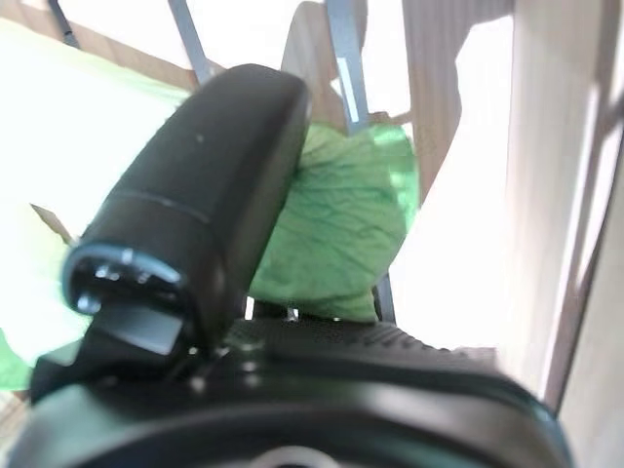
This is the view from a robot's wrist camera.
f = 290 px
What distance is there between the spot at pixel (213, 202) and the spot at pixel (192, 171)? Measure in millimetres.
9 mm
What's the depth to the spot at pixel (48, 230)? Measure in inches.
8.6 in
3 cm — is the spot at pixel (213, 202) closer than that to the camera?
No
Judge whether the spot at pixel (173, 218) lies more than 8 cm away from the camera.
No
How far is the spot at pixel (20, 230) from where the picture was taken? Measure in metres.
0.214 m
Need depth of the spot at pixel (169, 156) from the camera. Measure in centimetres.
6.3 cm
